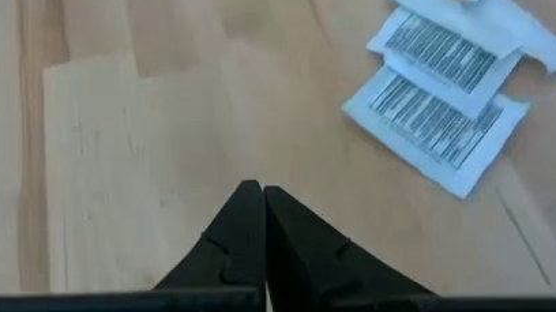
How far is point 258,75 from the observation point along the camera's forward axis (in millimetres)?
194

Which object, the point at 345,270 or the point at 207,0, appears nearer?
the point at 345,270

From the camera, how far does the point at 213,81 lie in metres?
0.19

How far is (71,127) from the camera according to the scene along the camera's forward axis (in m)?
0.18

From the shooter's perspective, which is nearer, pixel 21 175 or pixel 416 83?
pixel 21 175

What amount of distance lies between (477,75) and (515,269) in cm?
7.8

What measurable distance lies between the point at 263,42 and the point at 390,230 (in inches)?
3.88

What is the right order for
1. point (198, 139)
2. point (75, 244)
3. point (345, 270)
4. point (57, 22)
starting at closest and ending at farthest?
point (345, 270) < point (75, 244) < point (198, 139) < point (57, 22)

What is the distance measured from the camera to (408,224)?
0.17m

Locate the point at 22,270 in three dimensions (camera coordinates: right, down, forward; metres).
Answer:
(-0.093, 0.042, 0.153)

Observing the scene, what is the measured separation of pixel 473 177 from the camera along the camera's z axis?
0.570ft

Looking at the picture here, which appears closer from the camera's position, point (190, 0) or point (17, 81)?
point (17, 81)

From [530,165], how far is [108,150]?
6.47 inches

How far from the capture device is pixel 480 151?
0.18 m

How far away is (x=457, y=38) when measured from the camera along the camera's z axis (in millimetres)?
200

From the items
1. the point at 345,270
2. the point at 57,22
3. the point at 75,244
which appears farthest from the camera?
the point at 57,22

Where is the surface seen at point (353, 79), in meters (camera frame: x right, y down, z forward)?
(0.032, -0.033, 0.194)

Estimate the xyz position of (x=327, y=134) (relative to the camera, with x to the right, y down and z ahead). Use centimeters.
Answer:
(1.9, -0.9, 18.2)

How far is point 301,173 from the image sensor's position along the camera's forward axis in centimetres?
17.3

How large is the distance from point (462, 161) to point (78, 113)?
15.7 cm

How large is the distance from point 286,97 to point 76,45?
10.4cm

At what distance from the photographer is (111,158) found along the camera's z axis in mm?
173

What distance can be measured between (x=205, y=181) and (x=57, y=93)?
0.267 ft
